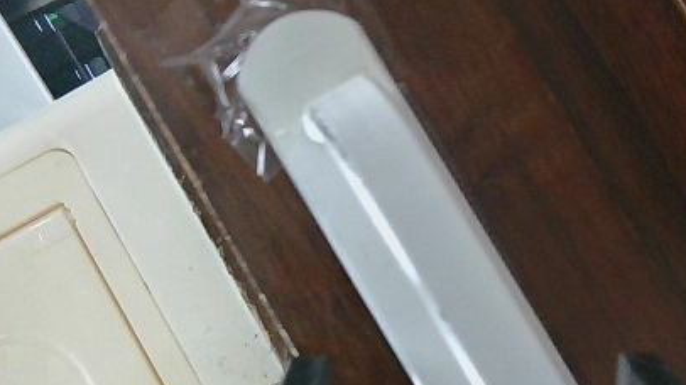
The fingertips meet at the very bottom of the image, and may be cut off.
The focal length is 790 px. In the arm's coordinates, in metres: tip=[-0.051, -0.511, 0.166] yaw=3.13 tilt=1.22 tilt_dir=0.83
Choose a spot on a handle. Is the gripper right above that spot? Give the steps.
Handle: at (438, 287)
Where the gripper would land: (472, 374)
Offset right in the image ≈ -0.009 m
Offset up in the image ≈ 0.026 m
Image right, in the arm's axes = (cos(yaw), sin(yaw)) = (cos(3.13), sin(3.13)) = (-1.000, 0.012)
Image up, in the arm's axes = (-sin(yaw), cos(yaw)) = (-0.012, -1.000)
Move = offset right · image right + offset up · image up = -0.009 · (-1.000, 0.012) + 0.026 · (-0.012, -1.000) = (0.009, -0.026) m
Goal = tip + move = (-0.051, -0.511) + (0.009, -0.026) = (-0.042, -0.537) m
Length of the move = √(0.009² + (-0.026)²) = 0.028 m
Lined up (within 0.02 m)? 0.028 ≥ 0.02, so no
